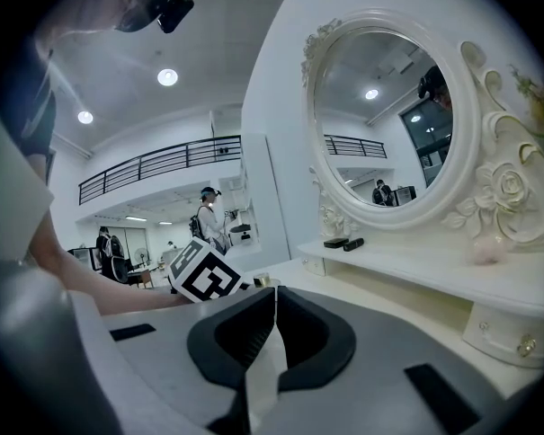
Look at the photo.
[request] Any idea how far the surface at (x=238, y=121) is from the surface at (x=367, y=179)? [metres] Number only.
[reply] 4.60
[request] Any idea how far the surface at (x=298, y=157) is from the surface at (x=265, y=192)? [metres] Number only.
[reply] 0.55
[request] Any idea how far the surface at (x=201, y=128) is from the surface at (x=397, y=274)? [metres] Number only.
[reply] 4.79
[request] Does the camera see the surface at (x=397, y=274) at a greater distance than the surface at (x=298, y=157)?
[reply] no
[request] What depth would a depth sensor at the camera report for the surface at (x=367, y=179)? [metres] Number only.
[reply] 0.35
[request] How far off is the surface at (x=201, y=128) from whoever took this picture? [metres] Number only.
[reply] 3.37
